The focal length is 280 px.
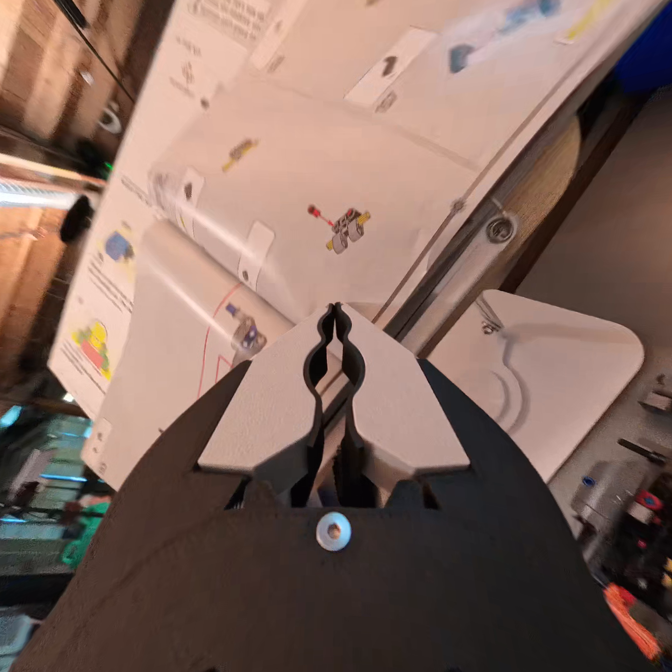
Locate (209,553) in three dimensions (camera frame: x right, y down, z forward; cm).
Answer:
(-2.1, 3.6, 4.7)

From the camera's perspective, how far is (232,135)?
0.179 meters

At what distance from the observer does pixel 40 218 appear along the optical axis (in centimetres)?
431.4

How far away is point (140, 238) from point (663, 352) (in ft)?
1.366

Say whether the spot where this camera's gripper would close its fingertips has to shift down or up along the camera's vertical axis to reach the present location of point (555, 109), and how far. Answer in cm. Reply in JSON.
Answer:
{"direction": "up", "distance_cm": 8.7}

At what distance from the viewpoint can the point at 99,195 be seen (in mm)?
4312

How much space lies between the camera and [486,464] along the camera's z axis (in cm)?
6.4

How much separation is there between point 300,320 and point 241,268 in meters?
0.053

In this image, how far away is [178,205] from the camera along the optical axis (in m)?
0.193

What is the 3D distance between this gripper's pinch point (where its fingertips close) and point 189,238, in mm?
137

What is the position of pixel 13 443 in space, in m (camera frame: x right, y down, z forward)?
(-5.311, 1.770, 4.637)

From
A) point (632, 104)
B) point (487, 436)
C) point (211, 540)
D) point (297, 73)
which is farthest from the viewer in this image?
point (632, 104)

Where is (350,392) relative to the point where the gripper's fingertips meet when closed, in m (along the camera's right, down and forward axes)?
(0.009, 0.049, 0.018)

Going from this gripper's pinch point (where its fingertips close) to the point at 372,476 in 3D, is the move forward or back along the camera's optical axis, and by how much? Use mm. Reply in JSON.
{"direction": "back", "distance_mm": 80}

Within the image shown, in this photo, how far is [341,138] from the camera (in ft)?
0.505

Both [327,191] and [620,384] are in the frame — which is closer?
[327,191]

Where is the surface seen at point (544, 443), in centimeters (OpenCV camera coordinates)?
(17.2, 8.9, 23.3)

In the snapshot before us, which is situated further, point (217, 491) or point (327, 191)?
point (327, 191)

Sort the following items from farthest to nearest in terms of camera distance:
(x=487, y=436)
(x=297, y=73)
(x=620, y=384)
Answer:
(x=620, y=384) → (x=297, y=73) → (x=487, y=436)

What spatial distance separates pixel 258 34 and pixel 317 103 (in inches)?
3.31

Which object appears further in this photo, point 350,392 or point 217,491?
point 350,392

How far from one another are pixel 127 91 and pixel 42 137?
1.960 m

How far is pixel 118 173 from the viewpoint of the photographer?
24.8 cm

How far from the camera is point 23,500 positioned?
149.9cm

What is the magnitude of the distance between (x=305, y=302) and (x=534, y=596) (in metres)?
0.134

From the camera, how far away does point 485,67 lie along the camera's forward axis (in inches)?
5.48

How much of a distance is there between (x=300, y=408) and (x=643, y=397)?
229mm
